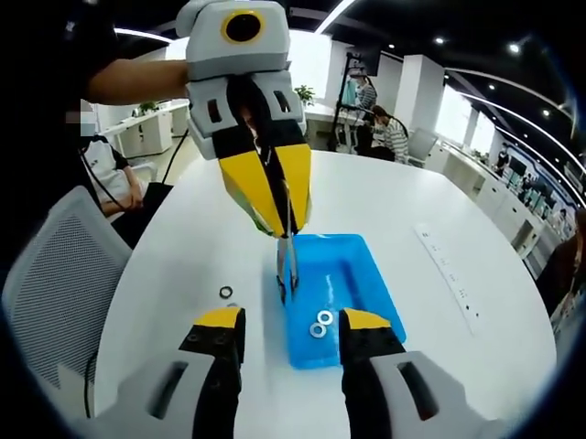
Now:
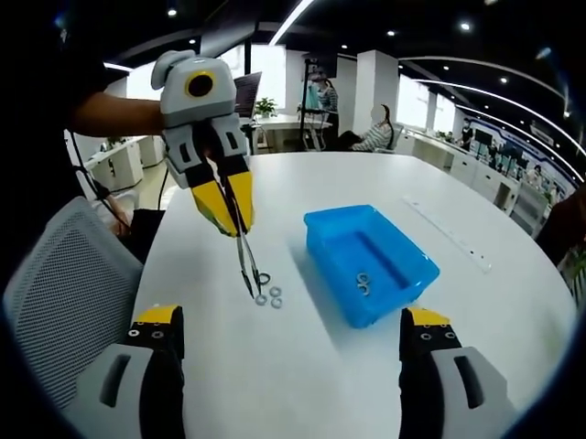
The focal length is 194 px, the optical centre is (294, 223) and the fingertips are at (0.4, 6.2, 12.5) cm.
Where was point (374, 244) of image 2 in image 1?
[354, 279]
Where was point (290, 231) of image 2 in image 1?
[269, 252]
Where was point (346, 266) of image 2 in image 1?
[310, 302]
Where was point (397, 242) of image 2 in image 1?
[375, 288]
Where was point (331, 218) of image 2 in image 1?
[315, 243]
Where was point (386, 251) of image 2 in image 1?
[362, 292]
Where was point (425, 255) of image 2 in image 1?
[396, 310]
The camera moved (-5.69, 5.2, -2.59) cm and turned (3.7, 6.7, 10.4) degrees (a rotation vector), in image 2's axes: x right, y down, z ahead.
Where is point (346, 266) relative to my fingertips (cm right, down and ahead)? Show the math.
Match in image 1: (310, 302)
Lens distortion: small
Corrected for the turn = (310, 302) rotated by (-3.7, -6.7, -10.4) degrees = (303, 314)
Parallax in y = 314 - 266 = 48 px
Pixels from centre = 314 - 223 = 91 px
Depth = (focal length * move down - pixels from centre * move ahead) / parallax = (194 * 5.2 - 91 * (-2.59)) / 48 = (1008.8 - (-235.69)) / 48 = 1244.49 / 48 = 25.9 cm
Right of the camera: about 7.3 cm
Down from the camera: about 6.0 cm
Offset = (right, down, depth) - fingertips = (7.3, 6.0, 25.9) - (0.4, 6.2, 12.5) = (6.9, -0.2, 13.4) cm
Between the fingers? no
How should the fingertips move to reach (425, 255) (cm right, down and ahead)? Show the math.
Match in image 1: (396, 310)
Lens distortion: too large to triangulate
Estimated depth: about 20.1 cm
Right of the camera: about 16.5 cm
Down from the camera: about 4.0 cm
Offset = (right, down, depth) - fingertips = (16.5, 4.0, 20.1) - (0.4, 6.2, 12.5) = (16.1, -2.2, 7.6) cm
Between the fingers? no
